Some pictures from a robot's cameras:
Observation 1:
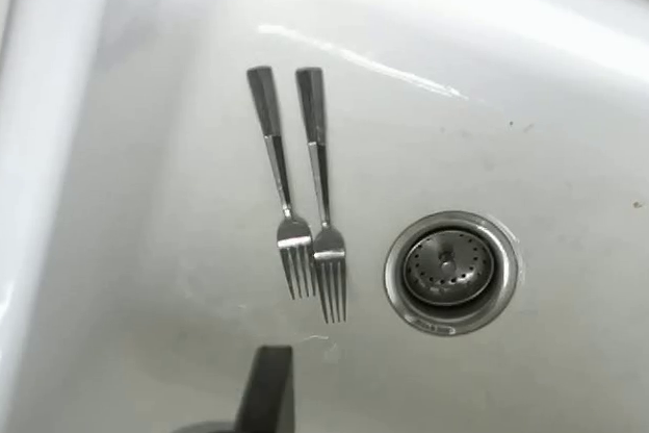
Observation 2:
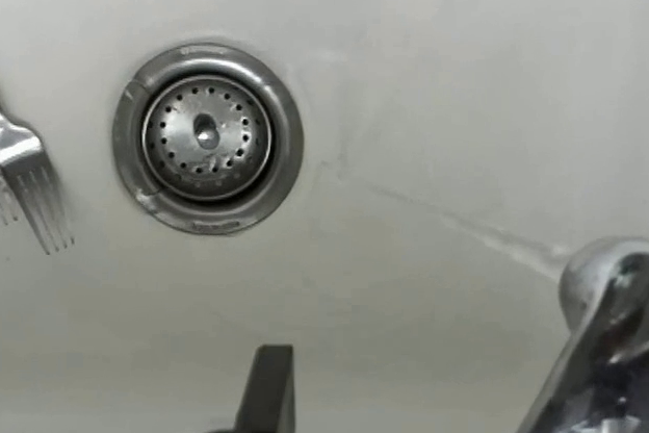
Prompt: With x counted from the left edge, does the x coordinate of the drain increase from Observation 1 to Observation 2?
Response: no

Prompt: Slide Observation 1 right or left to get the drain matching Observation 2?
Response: left

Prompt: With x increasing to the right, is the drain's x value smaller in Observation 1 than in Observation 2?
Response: no

